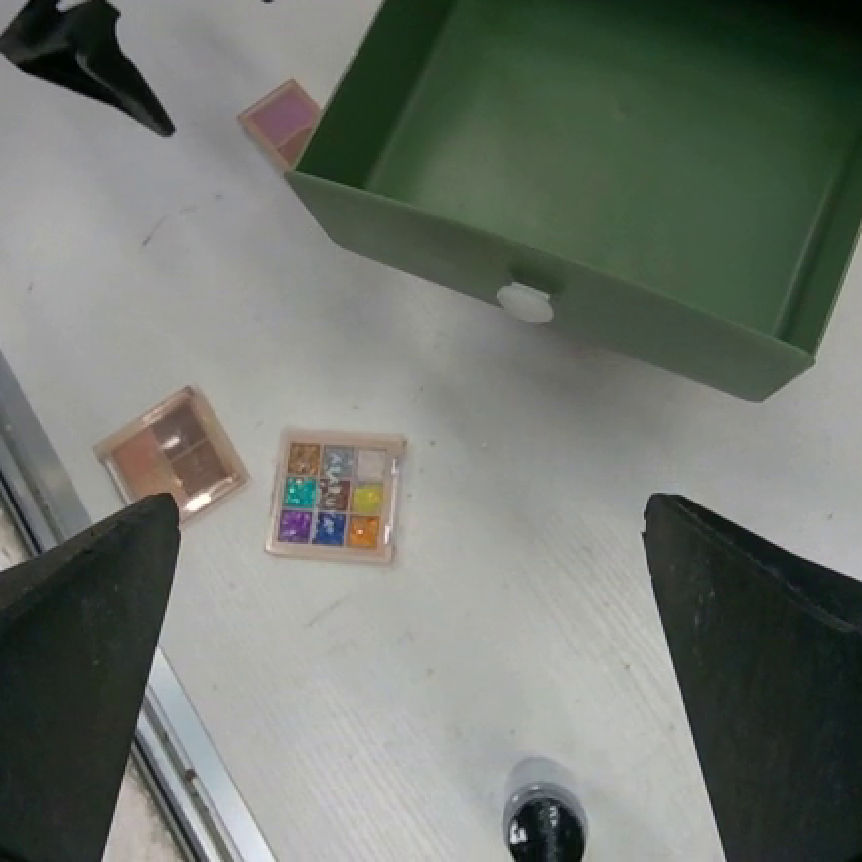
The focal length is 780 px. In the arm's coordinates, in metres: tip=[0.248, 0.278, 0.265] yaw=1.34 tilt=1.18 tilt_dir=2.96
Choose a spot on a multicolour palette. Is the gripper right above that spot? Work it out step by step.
Multicolour palette: pixel (338, 495)
Where the gripper would land: (473, 610)
Error right in the image ~ -0.072 m
Error up in the image ~ 0.062 m
Image right, in the arm's axes = (cos(yaw), sin(yaw)) = (cos(1.34), sin(1.34)) = (0.229, 0.973)
Image up, in the arm's axes = (-sin(yaw), cos(yaw)) = (-0.973, 0.229)
Move = error right * image right + error up * image up = -0.072 * (0.229, 0.973) + 0.062 * (-0.973, 0.229) = (-0.077, -0.056) m
Goal = tip + move = (0.248, 0.278) + (-0.077, -0.056) = (0.171, 0.222) m
Length of the move = sqrt((-0.077)**2 + (-0.056)**2) = 0.095 m
Lined up (within 0.02 m)? 0.095 >= 0.02, so no
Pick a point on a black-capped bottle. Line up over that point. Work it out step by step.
Black-capped bottle: pixel (543, 823)
Where the gripper would land: (473, 610)
Error right in the image ~ 0.028 m
Error up in the image ~ -0.085 m
Image right, in the arm's axes = (cos(yaw), sin(yaw)) = (cos(1.34), sin(1.34)) = (0.229, 0.973)
Image up, in the arm's axes = (-sin(yaw), cos(yaw)) = (-0.973, 0.229)
Move = error right * image right + error up * image up = 0.028 * (0.229, 0.973) + (-0.085) * (-0.973, 0.229) = (0.089, 0.008) m
Goal = tip + move = (0.248, 0.278) + (0.089, 0.008) = (0.337, 0.286) m
Length of the move = sqrt(0.089**2 + 0.008**2) = 0.089 m
Lined up to begin with (within 0.02 m)? 0.089 >= 0.02, so no
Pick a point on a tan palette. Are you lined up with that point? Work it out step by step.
Tan palette: pixel (173, 453)
Where the gripper would land: (473, 610)
Error right in the image ~ -0.169 m
Error up in the image ~ 0.090 m
Image right, in the arm's axes = (cos(yaw), sin(yaw)) = (cos(1.34), sin(1.34)) = (0.229, 0.973)
Image up, in the arm's axes = (-sin(yaw), cos(yaw)) = (-0.973, 0.229)
Move = error right * image right + error up * image up = -0.169 * (0.229, 0.973) + 0.090 * (-0.973, 0.229) = (-0.126, -0.144) m
Goal = tip + move = (0.248, 0.278) + (-0.126, -0.144) = (0.122, 0.134) m
Length of the move = sqrt((-0.126)**2 + (-0.144)**2) = 0.191 m
Lined up (within 0.02 m)? 0.191 >= 0.02, so no
